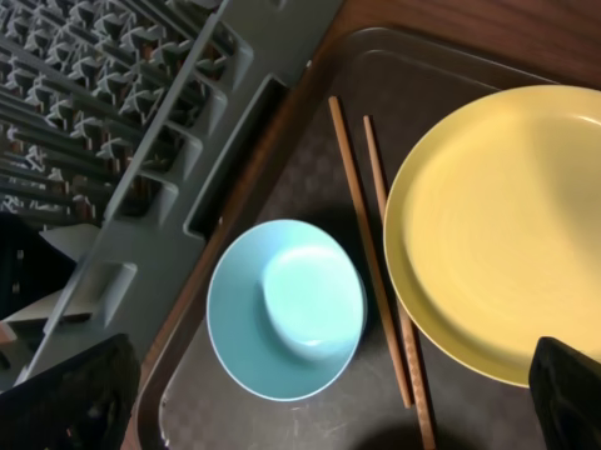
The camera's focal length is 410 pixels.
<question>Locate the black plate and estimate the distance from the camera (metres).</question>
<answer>There isn't a black plate in this view.</answer>
